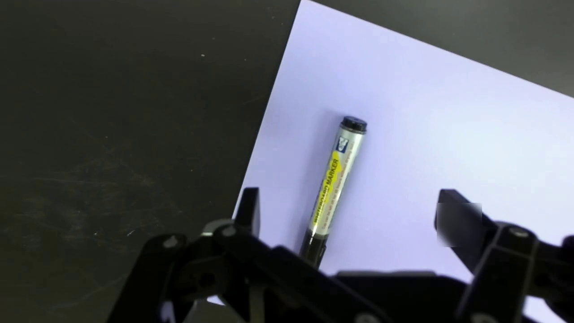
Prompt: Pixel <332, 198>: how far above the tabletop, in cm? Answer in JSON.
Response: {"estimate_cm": 2.0}

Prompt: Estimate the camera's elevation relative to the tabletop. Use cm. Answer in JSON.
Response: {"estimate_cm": 22.8}

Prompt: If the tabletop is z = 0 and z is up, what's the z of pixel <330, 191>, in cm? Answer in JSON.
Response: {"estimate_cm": 2.0}

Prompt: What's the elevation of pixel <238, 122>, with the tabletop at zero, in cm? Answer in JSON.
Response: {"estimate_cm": 0.0}

